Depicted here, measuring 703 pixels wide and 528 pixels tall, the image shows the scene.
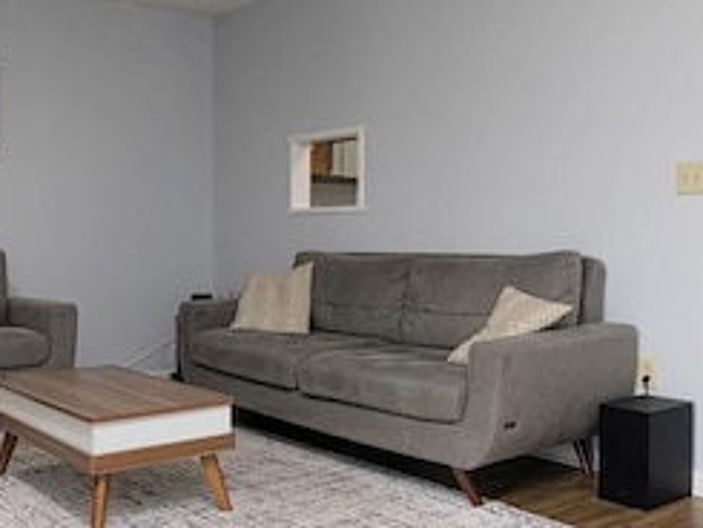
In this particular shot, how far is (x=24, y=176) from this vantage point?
5148 mm

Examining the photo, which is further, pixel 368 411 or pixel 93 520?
pixel 368 411

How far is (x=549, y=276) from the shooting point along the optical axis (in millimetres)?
3681

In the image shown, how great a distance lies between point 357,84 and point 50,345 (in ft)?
7.14

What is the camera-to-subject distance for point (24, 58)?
16.8 ft

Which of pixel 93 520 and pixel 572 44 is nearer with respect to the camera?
pixel 93 520

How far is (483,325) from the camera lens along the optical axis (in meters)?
3.84

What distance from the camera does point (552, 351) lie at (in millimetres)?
3200

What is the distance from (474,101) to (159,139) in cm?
241

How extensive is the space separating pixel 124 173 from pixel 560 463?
3304mm

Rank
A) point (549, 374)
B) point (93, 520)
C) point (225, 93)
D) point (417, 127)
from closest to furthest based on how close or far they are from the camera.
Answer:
1. point (93, 520)
2. point (549, 374)
3. point (417, 127)
4. point (225, 93)

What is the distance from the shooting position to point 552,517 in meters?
3.06

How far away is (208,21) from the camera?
6.02 m

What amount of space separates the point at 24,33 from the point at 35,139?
0.63 metres

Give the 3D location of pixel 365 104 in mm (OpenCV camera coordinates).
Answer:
(65, -877, 4864)

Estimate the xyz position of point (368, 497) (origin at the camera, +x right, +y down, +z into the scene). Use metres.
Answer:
(0.05, 0.86, 3.24)

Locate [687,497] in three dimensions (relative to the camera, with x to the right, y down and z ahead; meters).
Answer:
(1.23, 0.87, 3.35)

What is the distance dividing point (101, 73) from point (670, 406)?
3915mm

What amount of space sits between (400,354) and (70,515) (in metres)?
1.53

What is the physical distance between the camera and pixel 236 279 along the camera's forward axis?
584cm

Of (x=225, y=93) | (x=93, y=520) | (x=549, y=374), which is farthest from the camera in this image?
(x=225, y=93)

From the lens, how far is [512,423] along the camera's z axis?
10.1 feet

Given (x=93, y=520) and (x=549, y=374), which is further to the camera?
(x=549, y=374)
